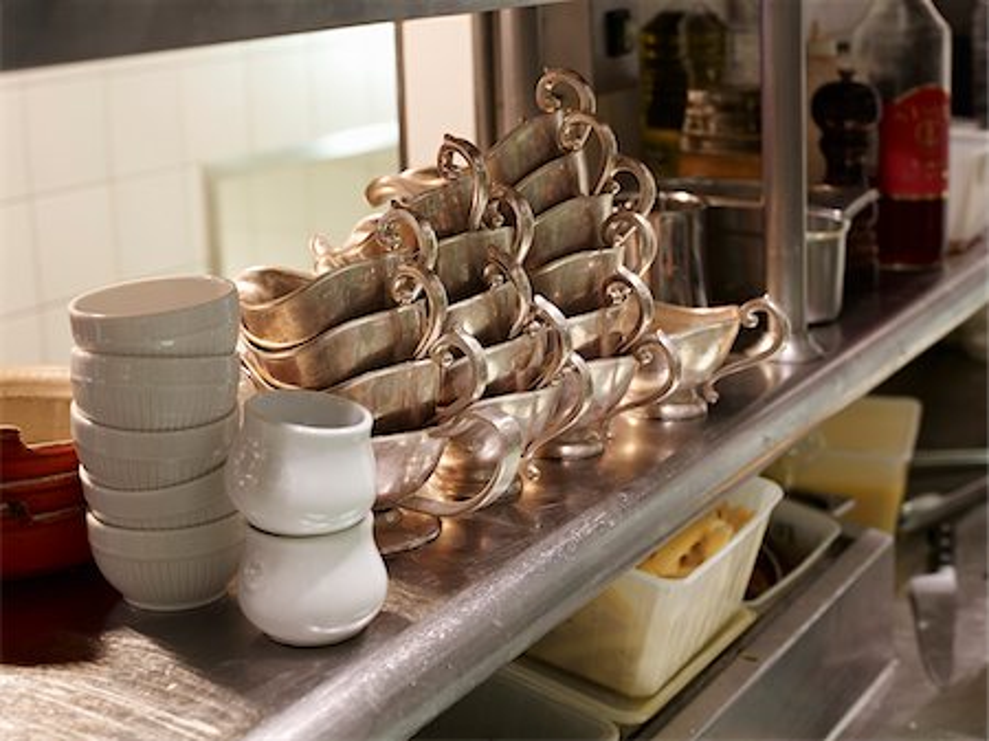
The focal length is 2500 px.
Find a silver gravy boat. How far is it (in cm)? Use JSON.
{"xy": [357, 341], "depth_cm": 169.8}
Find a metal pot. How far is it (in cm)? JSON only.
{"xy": [750, 242], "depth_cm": 221.9}
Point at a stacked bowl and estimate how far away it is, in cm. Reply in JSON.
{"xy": [157, 434], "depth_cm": 162.0}
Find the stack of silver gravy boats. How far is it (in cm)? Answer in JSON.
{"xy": [495, 315], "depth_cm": 180.9}
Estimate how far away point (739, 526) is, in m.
2.071
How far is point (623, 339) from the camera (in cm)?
189.4
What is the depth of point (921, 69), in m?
2.483
